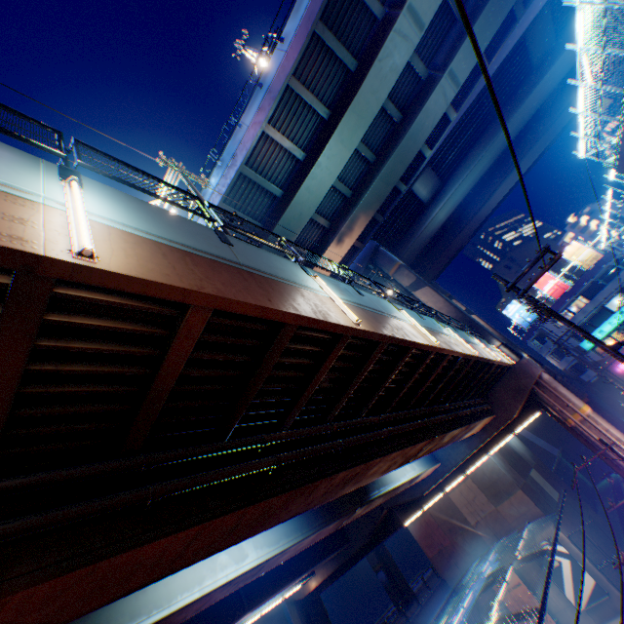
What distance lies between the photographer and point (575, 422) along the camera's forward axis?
1917 centimetres

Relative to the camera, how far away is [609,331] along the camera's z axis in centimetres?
4244

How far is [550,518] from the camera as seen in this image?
25422mm

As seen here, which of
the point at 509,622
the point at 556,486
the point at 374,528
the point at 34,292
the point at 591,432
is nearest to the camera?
the point at 34,292

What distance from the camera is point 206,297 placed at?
13.7 ft

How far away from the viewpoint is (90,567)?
4.09 m

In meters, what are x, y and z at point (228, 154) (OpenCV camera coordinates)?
(-5.23, -9.87, 19.56)

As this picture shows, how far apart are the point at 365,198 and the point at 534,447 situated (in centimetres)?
7264

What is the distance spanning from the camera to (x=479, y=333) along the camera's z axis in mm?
23281

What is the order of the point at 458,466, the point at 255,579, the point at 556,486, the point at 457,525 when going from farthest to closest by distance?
1. the point at 556,486
2. the point at 457,525
3. the point at 458,466
4. the point at 255,579

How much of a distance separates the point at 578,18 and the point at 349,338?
16.0 m

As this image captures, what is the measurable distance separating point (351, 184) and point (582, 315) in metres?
42.5

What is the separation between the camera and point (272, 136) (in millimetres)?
18422

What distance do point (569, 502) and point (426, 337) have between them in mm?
37788

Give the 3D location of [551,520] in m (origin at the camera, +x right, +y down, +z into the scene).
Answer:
(20.59, 17.91, 26.84)

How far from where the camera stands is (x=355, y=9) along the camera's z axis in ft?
54.8

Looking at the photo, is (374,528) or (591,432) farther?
(374,528)

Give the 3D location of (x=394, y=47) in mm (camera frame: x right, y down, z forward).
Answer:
(4584, -14728, 17359)

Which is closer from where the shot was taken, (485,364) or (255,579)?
(485,364)

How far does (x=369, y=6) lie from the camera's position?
1661cm

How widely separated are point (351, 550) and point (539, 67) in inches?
1781

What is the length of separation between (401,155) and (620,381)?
43.9 meters

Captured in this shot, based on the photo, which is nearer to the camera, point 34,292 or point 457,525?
point 34,292
